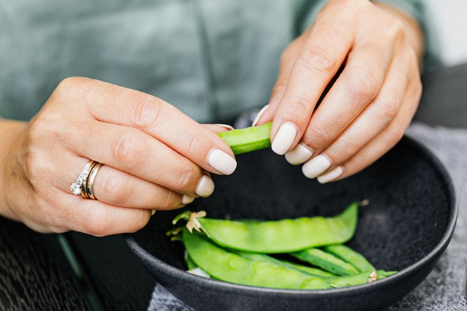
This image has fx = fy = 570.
The green pea pod at <258, 268> measures 16 mm across.
The estimate for the length of the stacked ring at <86, 180> is 17 mm.
A ruler laid along the green pea pod at <258, 268> would read about 96 mm.
The longest measurement of the bowl rim at <330, 291> is around 136 mm.
